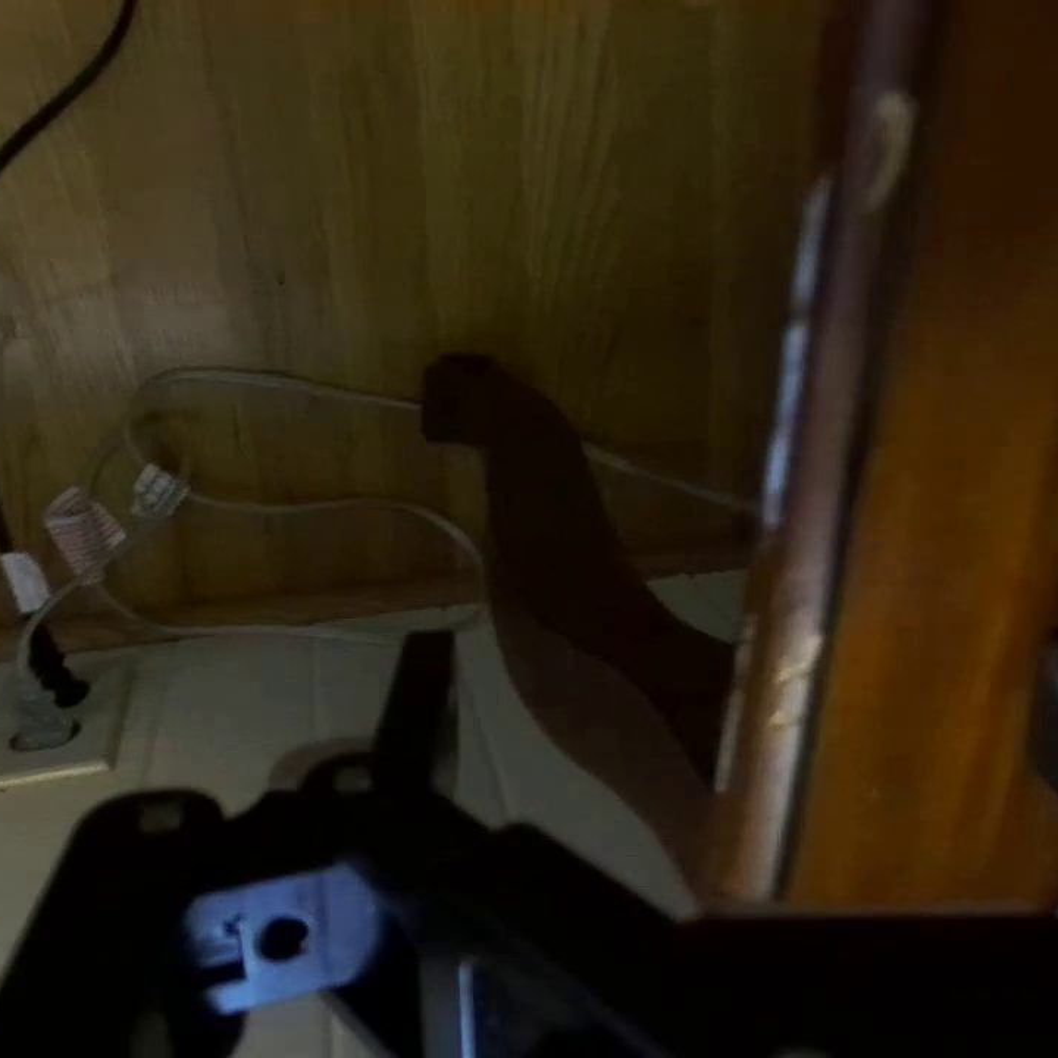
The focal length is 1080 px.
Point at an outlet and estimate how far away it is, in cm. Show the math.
Location: (44, 744)
Endpoints: (39, 688), (52, 778)
Size in pixels = sqrt((52 - 39)**2 + (778 - 688)**2) = 91 px
Real size ~ 4.7 cm
Depth = focal length * real size / size in pixels = 1080 * 4.7 / 91 = 55.8 cm
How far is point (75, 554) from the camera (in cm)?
60.0
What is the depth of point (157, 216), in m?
0.56
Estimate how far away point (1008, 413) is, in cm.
14.7
